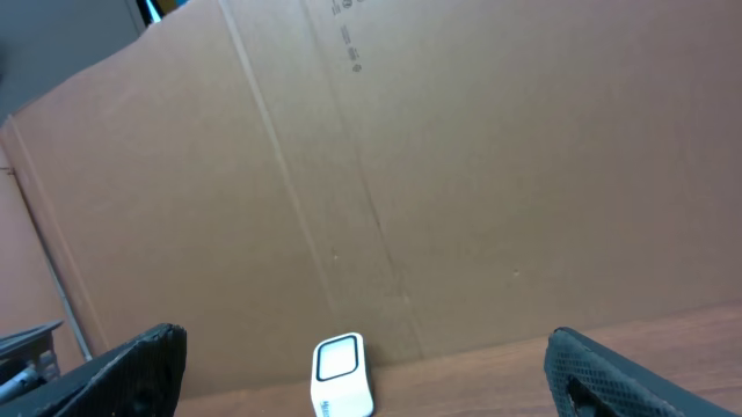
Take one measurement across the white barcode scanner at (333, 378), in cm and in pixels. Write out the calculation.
Real span ≈ 9.0 cm
Edges: (312, 382), (367, 373)
Span in the image = √((367 − 312)² + (382 − 373)²) = 56 px
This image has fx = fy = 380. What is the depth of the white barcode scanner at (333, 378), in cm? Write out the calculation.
Distance from the camera = focal length × real span / span in the image = 380 × 9.0 / 56 = 61.1 cm
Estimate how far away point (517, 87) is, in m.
0.554
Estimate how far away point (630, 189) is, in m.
0.538
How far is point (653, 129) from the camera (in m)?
0.517
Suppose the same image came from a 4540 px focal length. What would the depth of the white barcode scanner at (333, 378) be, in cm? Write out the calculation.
Distance from the camera = focal length × real span / span in the image = 4540 × 9.0 / 56 = 729.6 cm
